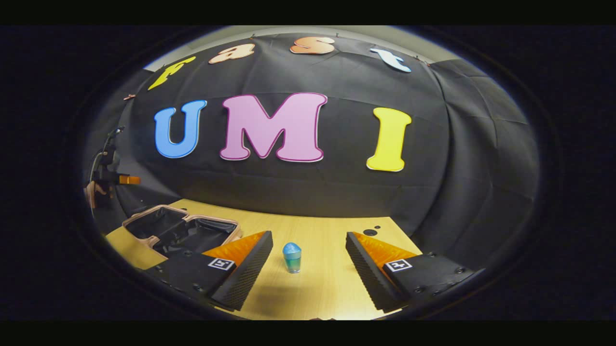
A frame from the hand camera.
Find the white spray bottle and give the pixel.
not in frame
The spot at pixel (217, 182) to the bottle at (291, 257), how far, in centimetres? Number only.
47.5
